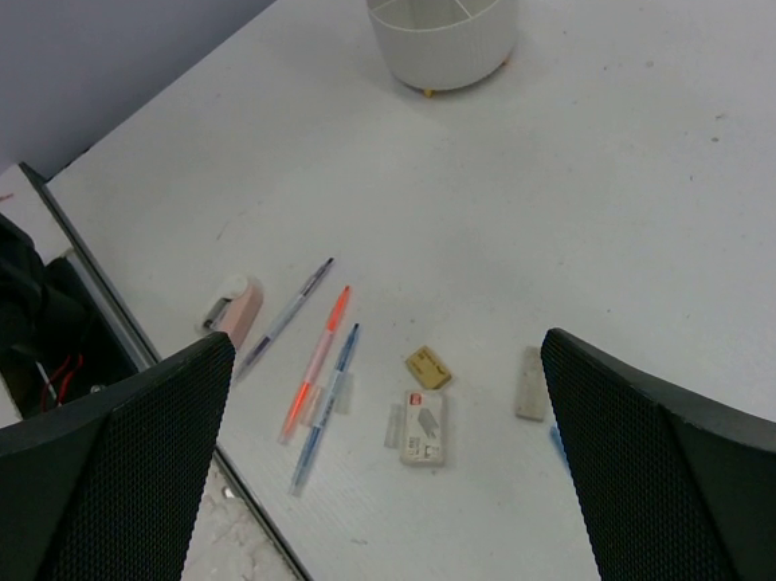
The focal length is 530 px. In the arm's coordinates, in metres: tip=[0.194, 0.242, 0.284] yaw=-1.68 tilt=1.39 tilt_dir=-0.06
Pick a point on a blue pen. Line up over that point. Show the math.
Blue pen: at (334, 383)
Spot straight below the gripper: (485, 470)
Offset right in the picture ~ -0.118 m
Offset up in the picture ~ 0.072 m
Picture right, in the arm's axes = (cos(yaw), sin(yaw)) = (cos(-1.68), sin(-1.68)) = (-0.109, -0.994)
Picture up, in the arm's axes = (-sin(yaw), cos(yaw)) = (0.994, -0.109)
Move = offset right * picture right + offset up * picture up = -0.118 * (-0.109, -0.994) + 0.072 * (0.994, -0.109) = (0.084, 0.109) m
Goal = tip + move = (0.194, 0.242) + (0.084, 0.109) = (0.278, 0.351) m
Distance to move = sqrt(0.084**2 + 0.109**2) = 0.138 m
Lined up before the move (within 0.02 m)? 0.138 >= 0.02, so no
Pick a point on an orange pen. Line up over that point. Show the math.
Orange pen: at (322, 346)
Spot straight below the gripper: (485, 470)
Offset right in the picture ~ -0.129 m
Offset up in the picture ~ 0.104 m
Picture right, in the arm's axes = (cos(yaw), sin(yaw)) = (cos(-1.68), sin(-1.68)) = (-0.109, -0.994)
Picture up, in the arm's axes = (-sin(yaw), cos(yaw)) = (0.994, -0.109)
Move = offset right * picture right + offset up * picture up = -0.129 * (-0.109, -0.994) + 0.104 * (0.994, -0.109) = (0.117, 0.117) m
Goal = tip + move = (0.194, 0.242) + (0.117, 0.117) = (0.311, 0.359) m
Distance to move = sqrt(0.117**2 + 0.117**2) = 0.165 m
Lined up before the move (within 0.02 m)? 0.165 >= 0.02, so no
